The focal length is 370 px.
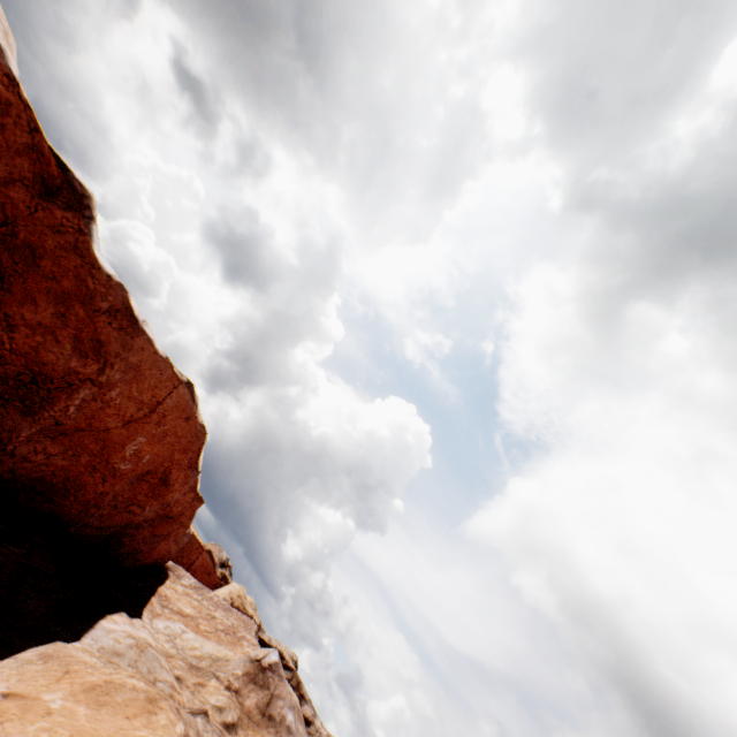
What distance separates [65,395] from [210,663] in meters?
16.3

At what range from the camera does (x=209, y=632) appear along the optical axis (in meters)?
24.4

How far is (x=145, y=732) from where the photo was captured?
945 centimetres

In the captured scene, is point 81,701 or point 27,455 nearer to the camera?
point 81,701

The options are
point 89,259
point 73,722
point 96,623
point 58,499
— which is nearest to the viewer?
point 73,722

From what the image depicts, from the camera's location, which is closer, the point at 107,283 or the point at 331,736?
the point at 107,283

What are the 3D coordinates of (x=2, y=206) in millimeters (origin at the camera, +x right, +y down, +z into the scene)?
(-12209, -5403, 12305)

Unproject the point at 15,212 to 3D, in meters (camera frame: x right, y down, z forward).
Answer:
(-11.92, -5.27, 12.45)

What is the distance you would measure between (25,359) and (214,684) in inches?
691

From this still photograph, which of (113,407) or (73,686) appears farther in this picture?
(113,407)

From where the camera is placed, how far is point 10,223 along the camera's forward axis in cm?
1254

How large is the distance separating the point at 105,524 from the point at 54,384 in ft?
39.4

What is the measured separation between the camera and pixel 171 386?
17.3 m

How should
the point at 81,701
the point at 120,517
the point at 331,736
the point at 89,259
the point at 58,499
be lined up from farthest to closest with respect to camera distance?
the point at 331,736 > the point at 120,517 > the point at 58,499 > the point at 89,259 > the point at 81,701

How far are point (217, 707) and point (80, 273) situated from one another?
19.3m

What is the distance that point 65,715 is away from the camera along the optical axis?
342 inches

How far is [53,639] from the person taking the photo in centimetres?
1165

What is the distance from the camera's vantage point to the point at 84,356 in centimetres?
1401

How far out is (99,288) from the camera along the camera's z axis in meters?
13.6

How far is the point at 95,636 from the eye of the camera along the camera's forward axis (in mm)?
13898

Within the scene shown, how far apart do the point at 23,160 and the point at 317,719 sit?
59.6 metres

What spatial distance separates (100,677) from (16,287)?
41.7ft

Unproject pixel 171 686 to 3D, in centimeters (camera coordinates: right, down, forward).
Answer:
(-783, 1262, 1460)
